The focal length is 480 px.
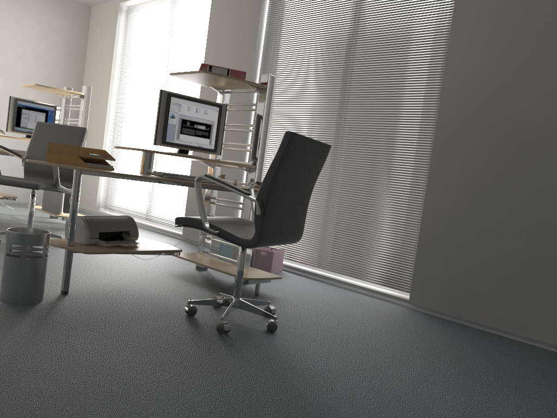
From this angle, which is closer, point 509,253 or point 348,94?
point 509,253

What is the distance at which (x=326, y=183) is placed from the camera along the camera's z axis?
4.26 meters

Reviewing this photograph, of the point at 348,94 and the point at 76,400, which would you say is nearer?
the point at 76,400

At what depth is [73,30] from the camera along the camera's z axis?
6999 mm

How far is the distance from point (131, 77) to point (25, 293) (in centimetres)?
464

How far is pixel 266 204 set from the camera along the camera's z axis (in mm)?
2354

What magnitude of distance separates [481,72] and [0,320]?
128 inches

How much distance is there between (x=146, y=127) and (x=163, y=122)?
10.2 ft

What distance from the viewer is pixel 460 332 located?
3085mm

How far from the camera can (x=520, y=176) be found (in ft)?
10.3

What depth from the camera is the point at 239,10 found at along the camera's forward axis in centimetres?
501

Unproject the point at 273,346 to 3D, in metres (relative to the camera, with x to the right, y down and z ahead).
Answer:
(-0.02, 0.67, 2.35)

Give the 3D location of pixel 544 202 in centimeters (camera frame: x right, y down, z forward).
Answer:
(168, -4, 305)

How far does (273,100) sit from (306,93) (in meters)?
0.41

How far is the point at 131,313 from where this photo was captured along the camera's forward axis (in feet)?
8.45

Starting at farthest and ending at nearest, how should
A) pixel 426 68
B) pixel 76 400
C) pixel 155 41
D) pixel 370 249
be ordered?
1. pixel 155 41
2. pixel 370 249
3. pixel 426 68
4. pixel 76 400

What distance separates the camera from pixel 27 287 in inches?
97.4

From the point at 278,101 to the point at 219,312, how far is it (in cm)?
252

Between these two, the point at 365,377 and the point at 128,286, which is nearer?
the point at 365,377

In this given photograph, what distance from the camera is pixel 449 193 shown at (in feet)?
11.3

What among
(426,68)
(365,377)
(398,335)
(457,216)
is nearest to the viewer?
(365,377)

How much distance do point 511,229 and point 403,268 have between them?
861 millimetres

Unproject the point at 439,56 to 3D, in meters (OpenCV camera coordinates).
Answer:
(1.21, -1.15, 3.63)
